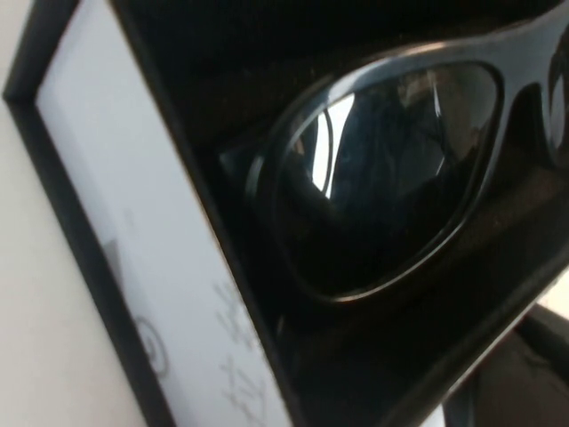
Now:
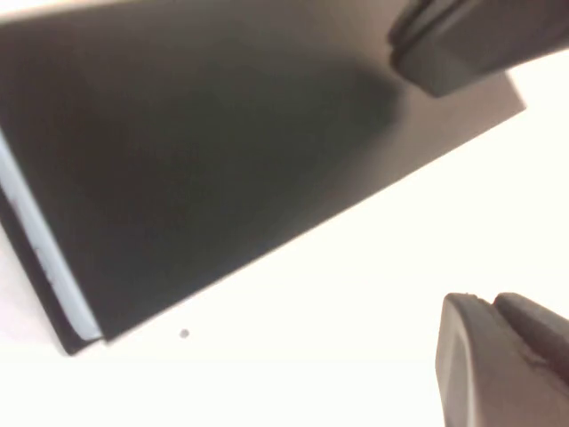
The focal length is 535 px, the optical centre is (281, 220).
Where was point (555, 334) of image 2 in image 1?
on the gripper
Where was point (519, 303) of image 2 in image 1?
on the gripper
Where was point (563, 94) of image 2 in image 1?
out of view
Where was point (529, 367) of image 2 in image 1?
on the gripper
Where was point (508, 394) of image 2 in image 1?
on the gripper
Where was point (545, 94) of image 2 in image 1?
out of view
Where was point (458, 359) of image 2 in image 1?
on the gripper
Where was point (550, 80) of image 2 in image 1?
out of view
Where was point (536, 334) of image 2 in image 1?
on the gripper
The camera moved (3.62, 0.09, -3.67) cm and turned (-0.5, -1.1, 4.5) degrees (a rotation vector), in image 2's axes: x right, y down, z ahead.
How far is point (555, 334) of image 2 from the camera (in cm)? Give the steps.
Match in image 1: it moves with the camera, so can't triangulate
Depth ~ 9.0 cm
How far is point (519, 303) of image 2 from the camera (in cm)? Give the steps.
Match in image 1: it moves with the camera, so can't triangulate
Depth ~ 10.4 cm
